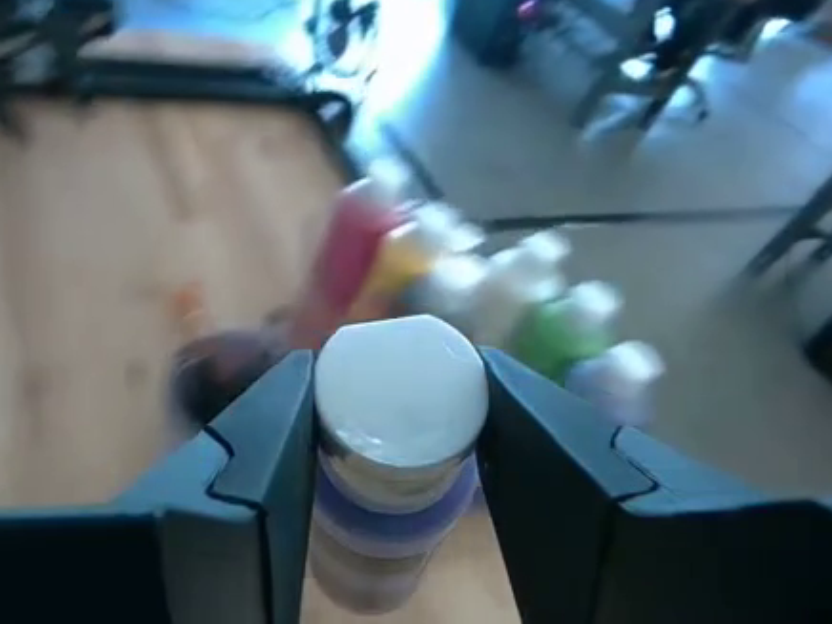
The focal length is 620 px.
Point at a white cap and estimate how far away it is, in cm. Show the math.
Location: (594, 300)
Edge pixels: (581, 282), (603, 325)
Span in the image = √((603 - 581)² + (325 - 282)²) = 48 px
Physical span ≈ 3.0 cm
Distance from the camera = focal length × physical span / span in the image = 620 × 3.0 / 48 = 38.8 cm
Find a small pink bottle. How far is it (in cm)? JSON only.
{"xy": [365, 216], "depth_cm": 43.1}
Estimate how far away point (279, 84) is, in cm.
79.2
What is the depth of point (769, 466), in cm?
186.1
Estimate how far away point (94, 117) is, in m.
0.654
